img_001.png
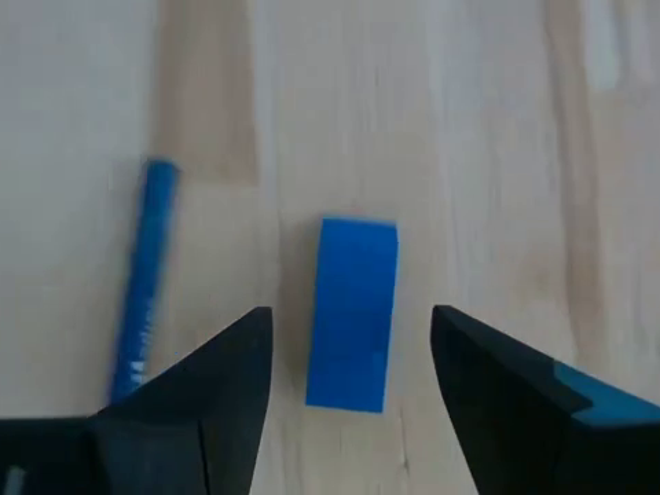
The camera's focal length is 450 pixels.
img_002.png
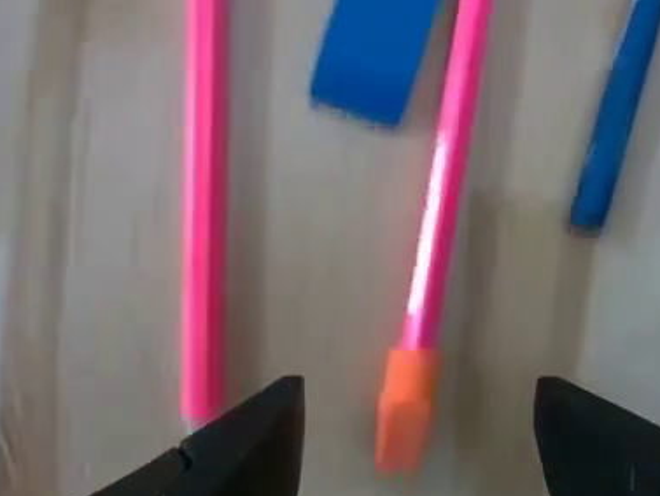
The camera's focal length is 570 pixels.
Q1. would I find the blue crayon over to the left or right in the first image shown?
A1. left

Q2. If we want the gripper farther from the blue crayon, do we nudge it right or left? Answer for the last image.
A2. left

